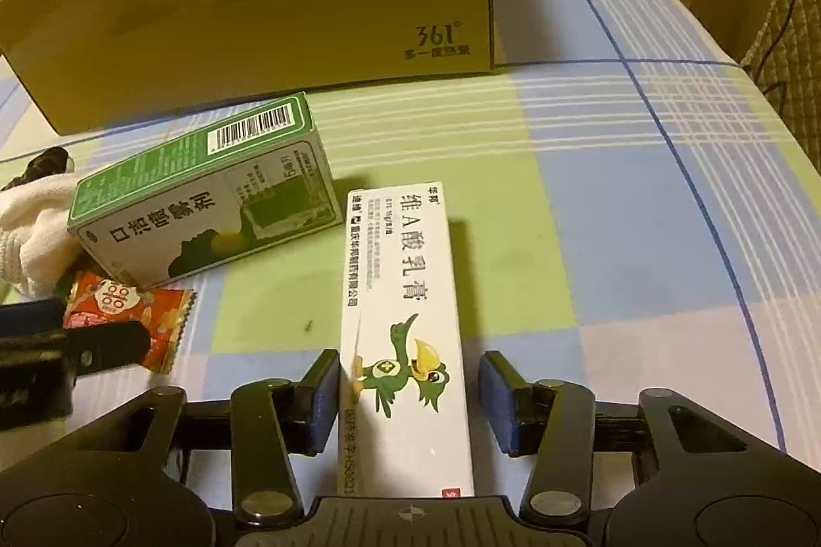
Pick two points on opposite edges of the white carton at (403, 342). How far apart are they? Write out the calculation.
Physical size ≈ 3.3 cm
Edge pixels: (340, 347), (459, 338)
Size in pixels = √((459 - 340)² + (347 - 338)²) = 119 px
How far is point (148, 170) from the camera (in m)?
0.182
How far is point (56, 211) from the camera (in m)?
0.193
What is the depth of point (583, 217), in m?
0.208
